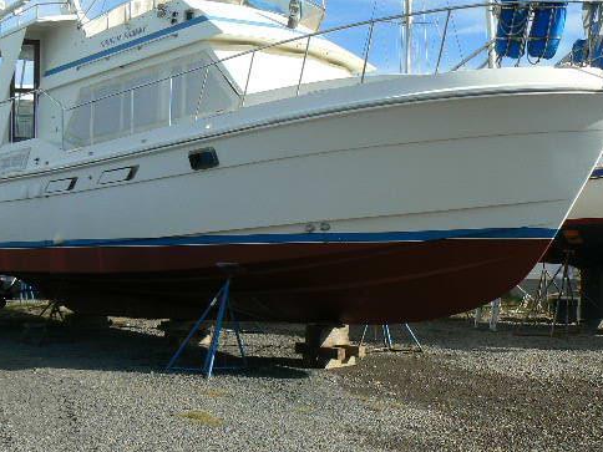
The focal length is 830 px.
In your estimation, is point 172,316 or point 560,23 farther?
point 172,316

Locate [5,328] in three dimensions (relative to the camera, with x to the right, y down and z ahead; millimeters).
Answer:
(-4208, 1452, 11783)

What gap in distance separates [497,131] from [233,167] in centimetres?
241

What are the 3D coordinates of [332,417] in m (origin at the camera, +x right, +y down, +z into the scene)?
(0.22, 1.39, 6.07)

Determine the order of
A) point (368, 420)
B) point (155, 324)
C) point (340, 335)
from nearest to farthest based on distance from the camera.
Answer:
point (368, 420)
point (340, 335)
point (155, 324)

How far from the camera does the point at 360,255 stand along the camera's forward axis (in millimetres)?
7213

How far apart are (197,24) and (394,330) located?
5.16 meters

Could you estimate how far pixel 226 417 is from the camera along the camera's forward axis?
594 centimetres

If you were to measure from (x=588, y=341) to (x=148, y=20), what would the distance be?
6.97 meters

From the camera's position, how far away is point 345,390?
23.6ft

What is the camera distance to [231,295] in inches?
329

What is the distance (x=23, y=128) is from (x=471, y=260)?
6865 millimetres

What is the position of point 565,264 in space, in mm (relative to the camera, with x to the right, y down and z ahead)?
(4116, 601, 13044)

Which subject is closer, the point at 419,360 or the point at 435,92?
the point at 435,92

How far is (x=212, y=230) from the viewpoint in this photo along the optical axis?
7889 mm

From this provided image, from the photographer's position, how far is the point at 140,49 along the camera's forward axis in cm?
931

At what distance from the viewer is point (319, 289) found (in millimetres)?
7707

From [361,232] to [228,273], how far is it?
1494 mm

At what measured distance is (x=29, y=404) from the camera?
6167 mm

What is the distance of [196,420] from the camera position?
5.82 meters

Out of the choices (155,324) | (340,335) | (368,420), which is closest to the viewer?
(368,420)

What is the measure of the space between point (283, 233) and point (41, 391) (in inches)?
95.6

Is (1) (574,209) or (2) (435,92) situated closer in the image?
(2) (435,92)
